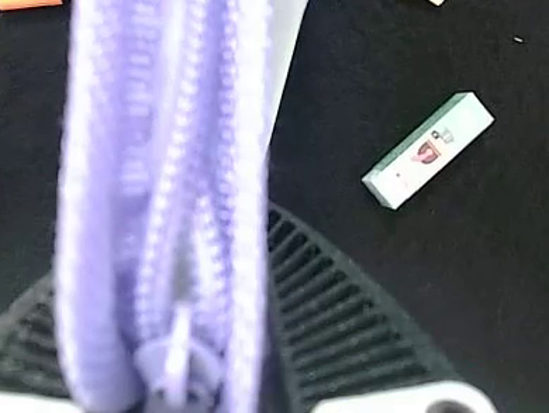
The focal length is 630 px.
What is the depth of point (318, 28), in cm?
28.4
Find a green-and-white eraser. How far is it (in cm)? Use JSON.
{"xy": [420, 157], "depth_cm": 27.9}
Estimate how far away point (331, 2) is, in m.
0.285
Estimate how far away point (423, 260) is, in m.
0.289
